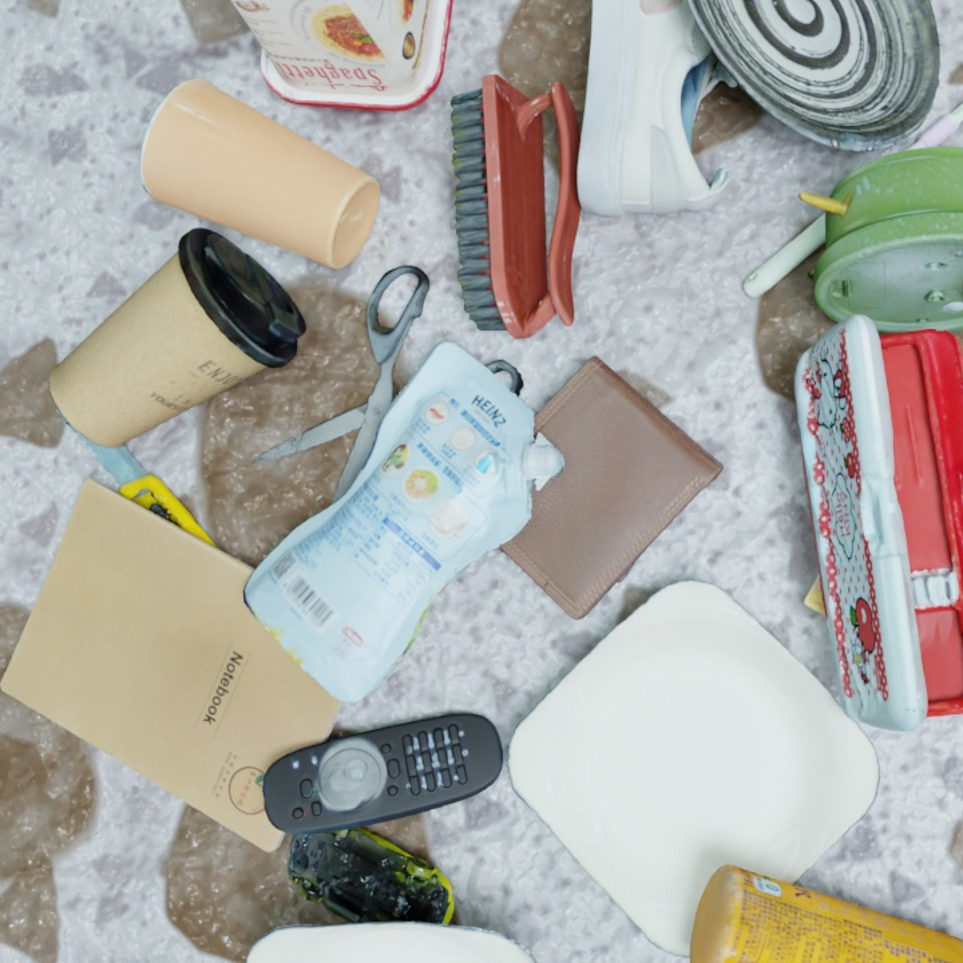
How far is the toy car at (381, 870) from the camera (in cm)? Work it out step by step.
Edges: (288, 874), (446, 878)
True size parallel to the image plane ≈ 9.1 cm
Size in the image = √((446 − 288)² + (878 − 874)²) = 158 px
Focal length ≈ 1230 px
Depth = focal length × true size ÷ size in the image = 1230 × 9.1 ÷ 158 = 70.8 cm
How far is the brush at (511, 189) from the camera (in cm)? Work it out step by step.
Edges: (512, 86), (517, 338)
True size parallel to the image plane ≈ 14.5 cm
Size in the image = √((517 − 512)² + (338 − 86)²) = 252 px
Depth = focal length × true size ÷ size in the image = 1230 × 14.5 ÷ 252 = 70.8 cm
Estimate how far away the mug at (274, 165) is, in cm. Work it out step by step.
Edges: (149, 124), (362, 246)
True size parallel to the image plane ≈ 14.7 cm
Size in the image = √((362 − 149)² + (246 − 124)²) = 245 px
Depth = focal length × true size ÷ size in the image = 1230 × 14.7 ÷ 245 = 73.8 cm
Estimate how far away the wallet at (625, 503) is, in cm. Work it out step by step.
Edges: (658, 410), (515, 564)
True size parallel to the image plane ≈ 12.0 cm
Size in the image = √((658 − 515)² + (564 − 410)²) = 210 px
Depth = focal length × true size ÷ size in the image = 1230 × 12.0 ÷ 210 = 70.3 cm
